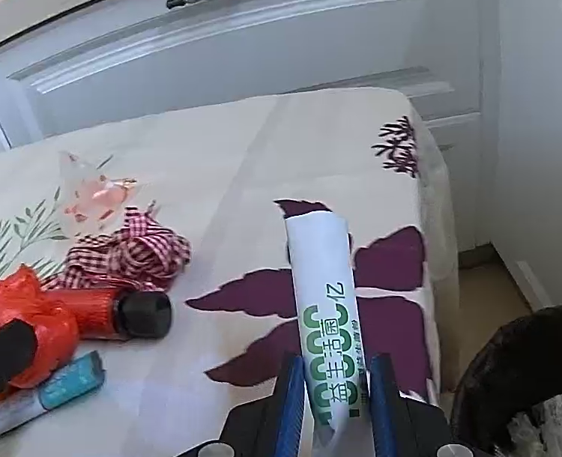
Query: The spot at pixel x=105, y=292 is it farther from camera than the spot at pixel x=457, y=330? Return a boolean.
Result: False
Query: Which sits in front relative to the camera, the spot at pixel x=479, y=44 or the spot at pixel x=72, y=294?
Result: The spot at pixel x=72, y=294 is the nearer one.
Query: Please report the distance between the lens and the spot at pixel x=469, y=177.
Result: That's 32.0 inches.
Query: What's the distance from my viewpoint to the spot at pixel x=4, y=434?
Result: Estimated at 6.9 inches.
